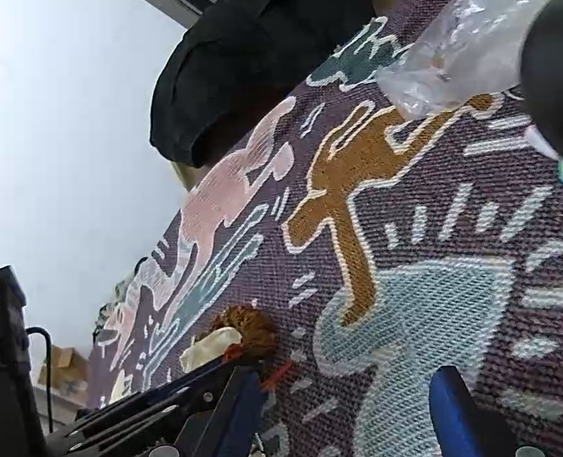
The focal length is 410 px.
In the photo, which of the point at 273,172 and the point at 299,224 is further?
the point at 273,172

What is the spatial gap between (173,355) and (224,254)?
4.28 inches

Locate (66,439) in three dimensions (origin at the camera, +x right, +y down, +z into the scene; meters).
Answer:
(-0.116, 0.103, 0.173)

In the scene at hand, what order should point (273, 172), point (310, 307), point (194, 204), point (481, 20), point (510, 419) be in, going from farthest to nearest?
point (194, 204)
point (273, 172)
point (310, 307)
point (481, 20)
point (510, 419)

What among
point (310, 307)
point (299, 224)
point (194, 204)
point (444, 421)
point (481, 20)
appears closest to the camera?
point (444, 421)

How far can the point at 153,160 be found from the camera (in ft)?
5.816

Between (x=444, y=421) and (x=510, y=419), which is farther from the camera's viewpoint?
(x=510, y=419)

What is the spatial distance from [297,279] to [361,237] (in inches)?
2.19

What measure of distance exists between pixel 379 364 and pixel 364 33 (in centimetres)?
33.2

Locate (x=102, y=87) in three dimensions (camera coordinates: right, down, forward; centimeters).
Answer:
(-76.4, -60.0, 155.6)

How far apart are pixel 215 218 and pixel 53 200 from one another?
5.593 ft

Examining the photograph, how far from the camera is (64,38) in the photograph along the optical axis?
1.406 m

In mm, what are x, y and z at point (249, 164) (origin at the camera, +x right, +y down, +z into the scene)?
(-36, -70, 450)

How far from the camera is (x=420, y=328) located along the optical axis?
6.45 inches

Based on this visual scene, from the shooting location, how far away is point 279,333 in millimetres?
249

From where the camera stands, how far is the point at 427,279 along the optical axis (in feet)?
0.572

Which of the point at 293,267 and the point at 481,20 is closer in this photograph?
the point at 481,20

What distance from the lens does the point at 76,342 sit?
235.4 cm

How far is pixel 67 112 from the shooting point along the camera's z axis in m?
1.589

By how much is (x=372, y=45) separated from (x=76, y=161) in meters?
1.710

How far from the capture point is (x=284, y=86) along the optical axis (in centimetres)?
62.2

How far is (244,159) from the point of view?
452mm

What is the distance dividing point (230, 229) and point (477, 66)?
0.310 meters
